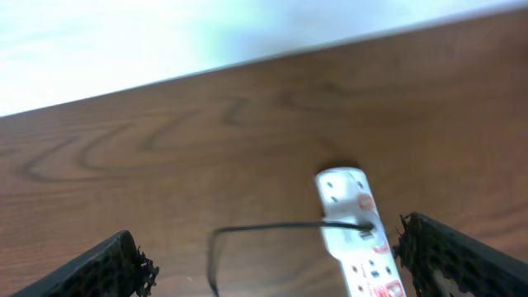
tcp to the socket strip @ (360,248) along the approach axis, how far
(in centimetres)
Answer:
16.5 centimetres
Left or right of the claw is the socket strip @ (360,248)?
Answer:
right
